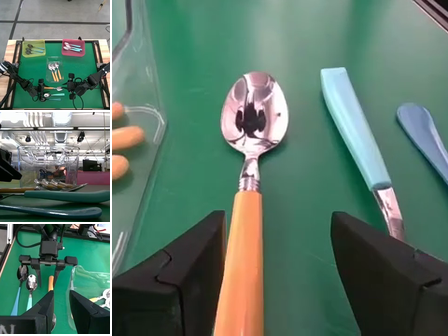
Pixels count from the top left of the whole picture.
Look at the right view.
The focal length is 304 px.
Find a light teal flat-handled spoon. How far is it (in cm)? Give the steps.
Location: (356, 132)
Edges: (353, 158), (378, 148)
Size in pixels = sqrt((378 - 353)^2 + (158 - 148)^2) = 27 px
Actual size ≈ 1.4 cm
Depth = focal length * actual size / size in pixels = 304 * 1.4 / 27 = 15.8 cm
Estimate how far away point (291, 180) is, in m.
0.161
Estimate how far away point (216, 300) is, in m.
0.091
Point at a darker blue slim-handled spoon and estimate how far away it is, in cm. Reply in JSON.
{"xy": [445, 168], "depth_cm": 15.5}
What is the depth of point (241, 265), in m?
0.113
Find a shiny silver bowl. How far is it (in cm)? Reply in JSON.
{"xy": [254, 117], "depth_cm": 17.7}
